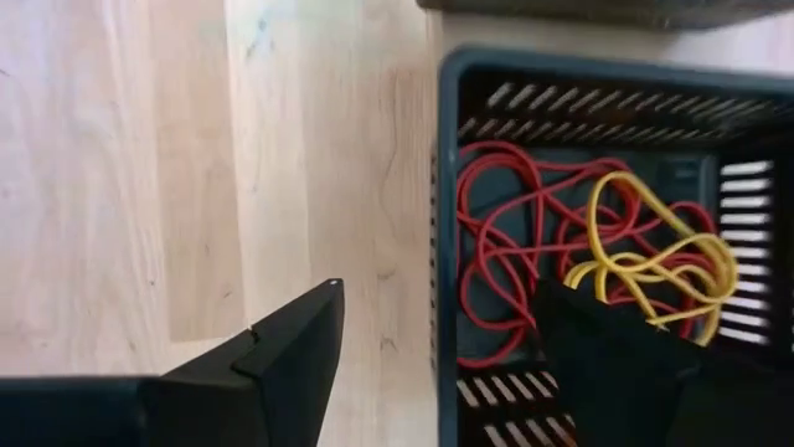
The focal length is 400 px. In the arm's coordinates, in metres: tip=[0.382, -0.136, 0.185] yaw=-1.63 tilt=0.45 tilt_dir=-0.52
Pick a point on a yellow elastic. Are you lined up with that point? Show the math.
Yellow elastic: pixel (638, 271)
Spot straight below the gripper: (359, 262)
Error right in the image ≈ 0.206 m
Error up in the image ≈ -0.006 m
Image right, in the arm's axes = (cos(yaw), sin(yaw)) = (cos(-1.63), sin(-1.63)) = (-0.059, -0.998)
Image up, in the arm's axes = (-sin(yaw), cos(yaw)) = (0.998, -0.059)
Move = error right × image right + error up × image up = 0.206 × (-0.059, -0.998) + (-0.006) × (0.998, -0.059) = (-0.018, -0.205) m
Target = tip + move = (0.382, -0.136) + (-0.018, -0.205) = (0.364, -0.341) m
Length of the move = √((-0.018)² + (-0.205)²) = 0.206 m
Lined up (within 0.02 m)? 0.206 ≥ 0.02, so no
